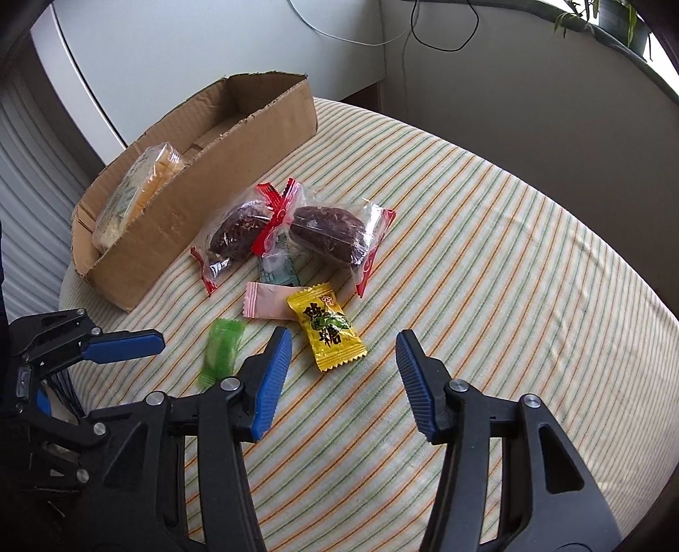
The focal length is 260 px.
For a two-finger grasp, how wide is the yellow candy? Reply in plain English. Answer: 2.3 cm or so.
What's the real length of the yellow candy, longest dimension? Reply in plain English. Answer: Best guess, 4.6 cm.
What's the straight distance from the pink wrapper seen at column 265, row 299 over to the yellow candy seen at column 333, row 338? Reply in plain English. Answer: The distance is about 4.7 cm.
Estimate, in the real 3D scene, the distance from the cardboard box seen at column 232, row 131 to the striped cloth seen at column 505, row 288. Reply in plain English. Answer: Estimated: 21.3 cm.
